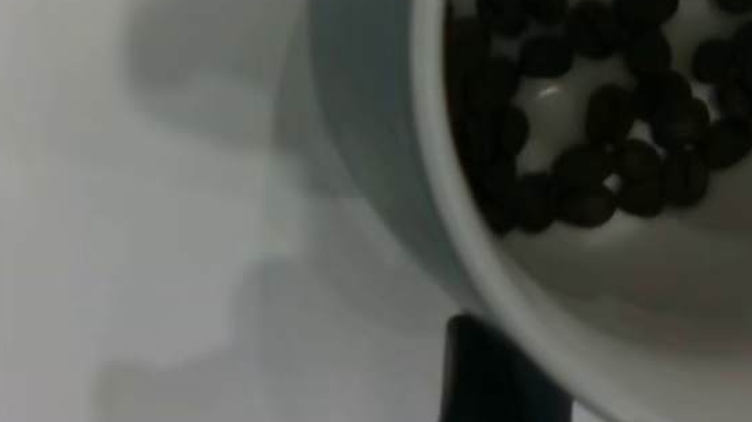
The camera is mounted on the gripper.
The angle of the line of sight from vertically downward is 14 degrees.
